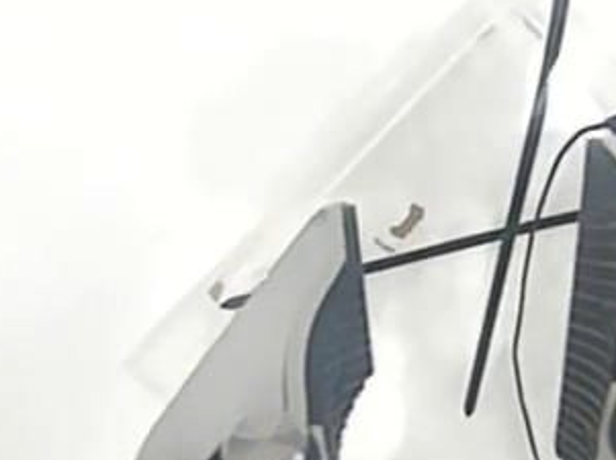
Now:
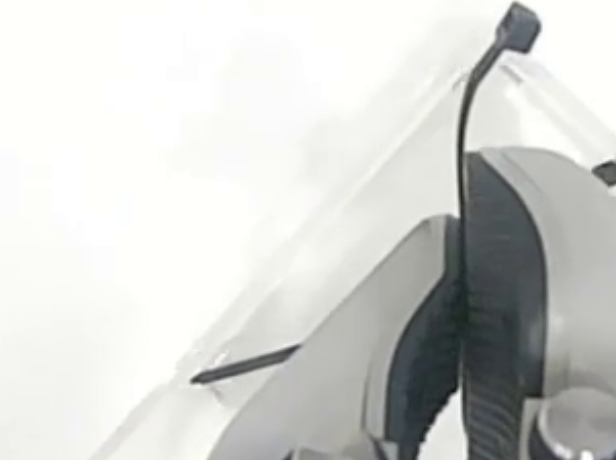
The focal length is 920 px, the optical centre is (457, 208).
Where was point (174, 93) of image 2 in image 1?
[226, 30]
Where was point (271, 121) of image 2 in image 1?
[314, 60]
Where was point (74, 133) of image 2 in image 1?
[131, 65]
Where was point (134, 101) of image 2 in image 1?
[188, 37]
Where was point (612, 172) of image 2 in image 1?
out of view
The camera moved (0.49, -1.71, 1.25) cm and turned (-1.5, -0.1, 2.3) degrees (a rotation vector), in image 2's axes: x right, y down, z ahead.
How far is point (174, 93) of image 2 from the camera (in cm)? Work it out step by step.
Match in image 1: (226, 30)
Lens distortion: small
Corrected for the turn = (226, 30) rotated by (1.5, 0.1, -2.3) degrees = (219, 14)
Shift in y = 14 - 93 = -79 px
Pixels from centre = 14 - 208 = -194 px
Depth = (focal length × move down - pixels from centre × move ahead) / shift = (920 × (-1.71) - (-194) × 1.25) / (-79) = (-1573.2 - (-242.5)) / (-79) = -1330.7 / (-79) = 16.8 cm
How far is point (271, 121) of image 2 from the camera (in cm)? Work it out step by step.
Match in image 1: (314, 60)
Lens distortion: small
Corrected for the turn = (314, 60) rotated by (1.5, 0.1, -2.3) degrees = (309, 41)
Shift in y = 41 - 121 = -80 px
Pixels from centre = 41 - 208 = -167 px
Depth = (focal length × move down - pixels from centre × move ahead) / shift = (920 × (-1.71) - (-167) × 1.25) / (-80) = (-1573.2 - (-208.75)) / (-80) = -1364.45 / (-80) = 17.1 cm
